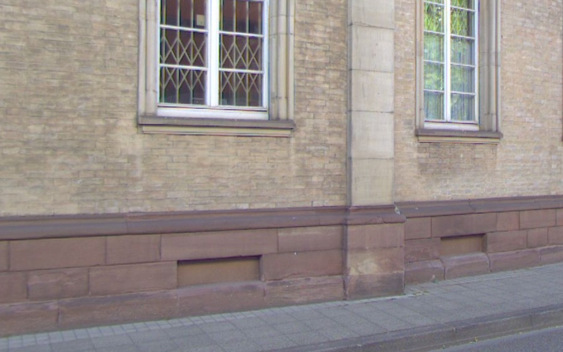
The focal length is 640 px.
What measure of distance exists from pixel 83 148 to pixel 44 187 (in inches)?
17.6

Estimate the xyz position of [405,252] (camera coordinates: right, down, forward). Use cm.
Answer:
(149, 88, 761)

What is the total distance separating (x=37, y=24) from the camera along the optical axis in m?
5.79

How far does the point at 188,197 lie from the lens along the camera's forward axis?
630 cm

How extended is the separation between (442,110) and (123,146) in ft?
13.8

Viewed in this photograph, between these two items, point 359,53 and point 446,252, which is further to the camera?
point 446,252

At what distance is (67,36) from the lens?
586 centimetres

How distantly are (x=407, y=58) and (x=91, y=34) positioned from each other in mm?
3629

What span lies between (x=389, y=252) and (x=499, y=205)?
232 centimetres

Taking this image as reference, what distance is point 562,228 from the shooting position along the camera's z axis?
9180 millimetres

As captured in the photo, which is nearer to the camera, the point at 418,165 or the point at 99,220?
the point at 99,220

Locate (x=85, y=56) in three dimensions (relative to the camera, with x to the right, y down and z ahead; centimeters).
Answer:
(-173, -103, 595)

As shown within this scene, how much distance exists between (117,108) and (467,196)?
4.56 m

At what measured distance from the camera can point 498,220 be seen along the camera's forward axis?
845cm

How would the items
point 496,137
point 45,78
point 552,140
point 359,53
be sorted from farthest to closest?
point 552,140, point 496,137, point 359,53, point 45,78

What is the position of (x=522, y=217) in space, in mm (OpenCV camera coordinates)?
(3357, 565, 8698)

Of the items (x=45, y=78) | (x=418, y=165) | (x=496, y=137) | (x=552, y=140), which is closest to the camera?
(x=45, y=78)

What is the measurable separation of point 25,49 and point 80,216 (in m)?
1.47

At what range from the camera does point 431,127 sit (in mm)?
7850

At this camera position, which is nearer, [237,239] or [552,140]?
[237,239]

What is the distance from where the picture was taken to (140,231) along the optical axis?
6079mm

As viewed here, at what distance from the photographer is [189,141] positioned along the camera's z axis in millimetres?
6319

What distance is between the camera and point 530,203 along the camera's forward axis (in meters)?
8.81
